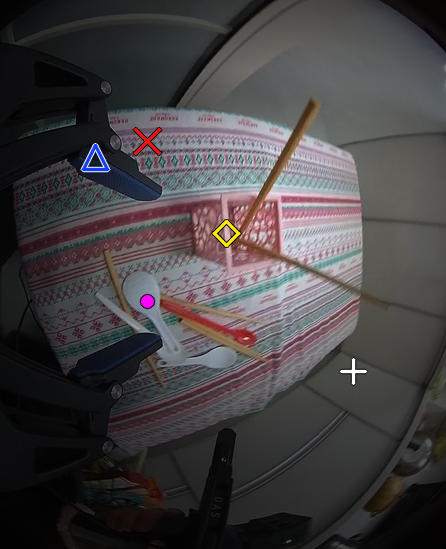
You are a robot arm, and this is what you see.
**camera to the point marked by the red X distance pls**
~23.6 cm

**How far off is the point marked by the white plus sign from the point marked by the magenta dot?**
~121.1 cm

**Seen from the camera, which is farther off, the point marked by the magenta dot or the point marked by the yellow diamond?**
the point marked by the magenta dot

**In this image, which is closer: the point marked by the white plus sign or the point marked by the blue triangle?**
the point marked by the blue triangle

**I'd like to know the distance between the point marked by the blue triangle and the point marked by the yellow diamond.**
~15.1 cm

